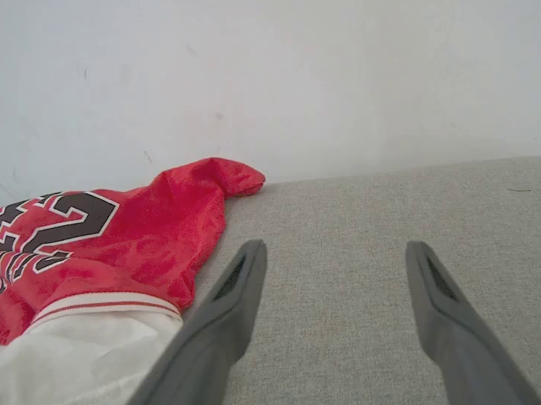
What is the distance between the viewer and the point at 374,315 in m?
0.23

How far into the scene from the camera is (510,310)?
0.699 feet

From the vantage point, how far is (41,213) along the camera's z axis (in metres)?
0.34

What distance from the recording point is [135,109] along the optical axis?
1.734ft

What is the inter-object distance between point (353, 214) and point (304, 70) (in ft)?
0.71

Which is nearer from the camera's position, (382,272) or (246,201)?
(382,272)

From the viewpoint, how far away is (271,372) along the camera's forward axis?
218mm

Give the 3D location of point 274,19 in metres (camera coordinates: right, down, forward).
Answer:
(0.004, -0.211, 0.428)

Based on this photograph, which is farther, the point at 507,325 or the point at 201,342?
the point at 507,325

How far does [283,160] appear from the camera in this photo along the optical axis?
1.770 feet

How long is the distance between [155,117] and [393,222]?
1.198 ft

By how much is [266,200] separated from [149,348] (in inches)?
8.33

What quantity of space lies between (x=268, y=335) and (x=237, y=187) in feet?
0.63

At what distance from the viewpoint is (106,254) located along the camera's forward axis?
0.32m

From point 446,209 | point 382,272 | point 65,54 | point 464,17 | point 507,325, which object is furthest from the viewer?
point 65,54

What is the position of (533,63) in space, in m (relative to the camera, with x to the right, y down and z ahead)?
(0.320, -0.172, 0.399)

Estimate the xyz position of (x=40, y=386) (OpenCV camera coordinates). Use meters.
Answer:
(-0.104, 0.085, 0.184)

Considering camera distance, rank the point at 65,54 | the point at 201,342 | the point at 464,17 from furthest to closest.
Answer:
the point at 65,54, the point at 464,17, the point at 201,342

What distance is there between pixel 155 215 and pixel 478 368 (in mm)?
335

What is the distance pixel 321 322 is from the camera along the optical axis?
23.8cm

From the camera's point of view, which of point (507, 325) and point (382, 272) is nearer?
point (507, 325)

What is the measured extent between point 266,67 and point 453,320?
43.8cm

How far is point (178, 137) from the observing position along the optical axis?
0.54 meters
